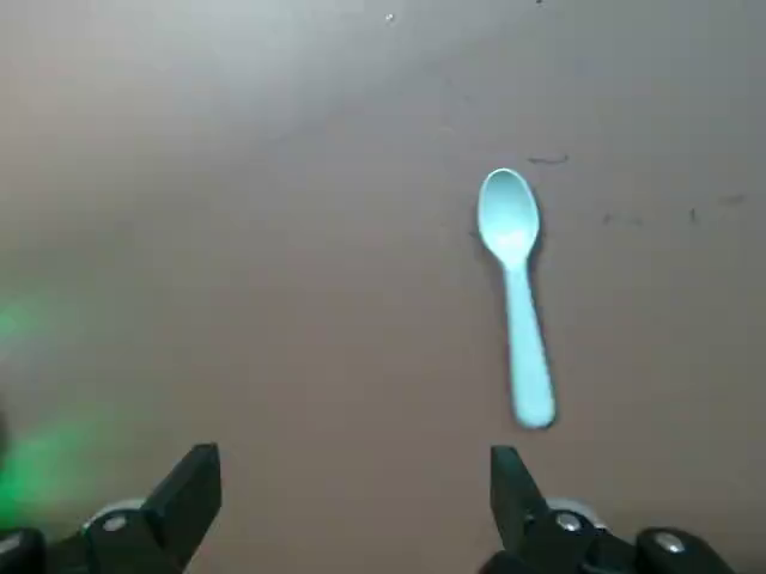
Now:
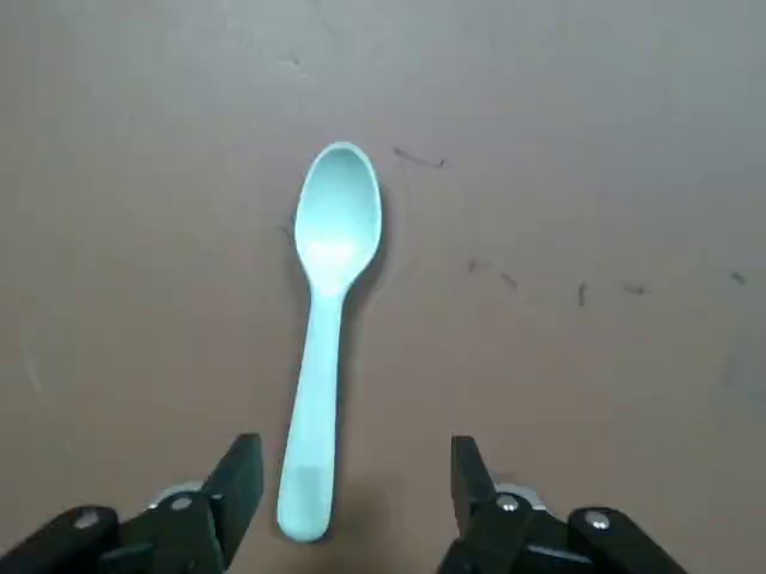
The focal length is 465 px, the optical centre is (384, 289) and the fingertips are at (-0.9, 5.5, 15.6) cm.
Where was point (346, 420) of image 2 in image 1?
[547, 336]
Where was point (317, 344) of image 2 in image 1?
[515, 294]
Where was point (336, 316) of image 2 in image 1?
[523, 276]
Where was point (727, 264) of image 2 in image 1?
out of view
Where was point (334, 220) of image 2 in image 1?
[506, 219]
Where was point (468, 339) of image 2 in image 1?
[617, 268]
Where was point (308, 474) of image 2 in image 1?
[532, 380]
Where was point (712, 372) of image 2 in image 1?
out of view
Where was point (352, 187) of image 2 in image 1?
[512, 194]
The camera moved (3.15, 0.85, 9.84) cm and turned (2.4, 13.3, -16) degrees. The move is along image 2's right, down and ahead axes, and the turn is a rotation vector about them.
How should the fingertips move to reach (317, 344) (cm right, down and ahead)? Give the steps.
In image 1: (515, 294)
Lens distortion: small
With the camera's turn undone = (515, 294) rotated by (-2.4, -13.3, 16) degrees = (396, 333)
Shift in x = 396 - 317 = 79 px
Pixels from centre = 396 - 384 = 12 px
Depth = (focal length * move right - pixels from centre * move ahead) / shift = (465 * 3.15 - 12 * 9.84) / 79 = (1464.75 - 118.08) / 79 = 1346.67 / 79 = 17.0 cm
Right of the camera = (x - centre x) * depth / focal length = (317 - 384) * 17.0 / 465 = -2.4 cm
Down from the camera = (y - centre y) * depth / focal length = (344 - 289) * 17.0 / 465 = 2.0 cm
Offset = (right, down, depth) - fingertips = (-2.4, 2.0, 17.0) - (-0.9, 5.5, 15.6) = (-1.5, -3.5, 1.4) cm
Is that point where the fingertips would close? no
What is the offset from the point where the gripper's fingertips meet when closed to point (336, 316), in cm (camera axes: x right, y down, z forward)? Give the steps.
In image 1: (523, 276)
Lens distortion: small
With the camera's turn undone = (523, 276) rotated by (-2.4, -13.3, 16) degrees = (408, 318)
Shift in x = 408 - 336 = 72 px
Pixels from centre = 408 - 384 = 24 px
Depth = (focal length * move right - pixels from centre * move ahead) / shift = (465 * 3.15 - 24 * 9.84) / 72 = (1464.75 - 236.16) / 72 = 1228.59 / 72 = 17.1 cm
Right of the camera = (x - centre x) * depth / focal length = (336 - 384) * 17.1 / 465 = -1.8 cm
Down from the camera = (y - centre y) * depth / focal length = (316 - 289) * 17.1 / 465 = 1.0 cm
Offset = (right, down, depth) - fingertips = (-1.8, 1.0, 17.1) - (-0.9, 5.5, 15.6) = (-0.9, -4.5, 1.5) cm
Is that point where the fingertips would close? no
